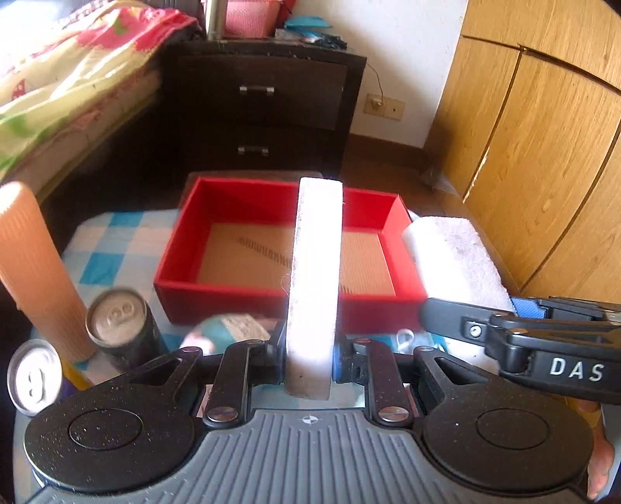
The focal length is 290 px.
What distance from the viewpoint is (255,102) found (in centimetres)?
67.5

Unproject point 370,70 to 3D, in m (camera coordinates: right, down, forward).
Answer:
(0.239, -0.752, 0.938)

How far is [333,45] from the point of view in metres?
0.644

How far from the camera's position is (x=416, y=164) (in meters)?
1.223

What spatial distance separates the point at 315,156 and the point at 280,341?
78.3 centimetres

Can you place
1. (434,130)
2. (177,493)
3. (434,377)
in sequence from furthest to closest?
(434,130)
(434,377)
(177,493)

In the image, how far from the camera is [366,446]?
51 millimetres

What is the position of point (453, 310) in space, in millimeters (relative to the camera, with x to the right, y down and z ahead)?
(69, 23, 126)

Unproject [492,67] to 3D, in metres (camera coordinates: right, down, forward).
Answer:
(0.593, -0.633, 0.637)

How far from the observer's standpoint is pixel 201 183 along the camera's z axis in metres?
0.354

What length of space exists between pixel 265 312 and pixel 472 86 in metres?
1.034

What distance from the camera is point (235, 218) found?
397mm

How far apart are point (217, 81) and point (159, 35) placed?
214 millimetres

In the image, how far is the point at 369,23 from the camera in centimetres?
79.4

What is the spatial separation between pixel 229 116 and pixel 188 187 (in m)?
0.339

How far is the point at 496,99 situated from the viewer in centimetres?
65.2

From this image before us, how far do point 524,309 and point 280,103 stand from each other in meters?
0.728

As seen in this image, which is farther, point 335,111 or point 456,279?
point 335,111

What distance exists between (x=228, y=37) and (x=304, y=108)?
33.8 centimetres

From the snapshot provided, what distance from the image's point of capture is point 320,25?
702 mm

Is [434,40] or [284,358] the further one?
[434,40]

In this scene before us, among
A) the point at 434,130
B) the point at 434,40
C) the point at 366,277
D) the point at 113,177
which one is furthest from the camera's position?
the point at 434,130
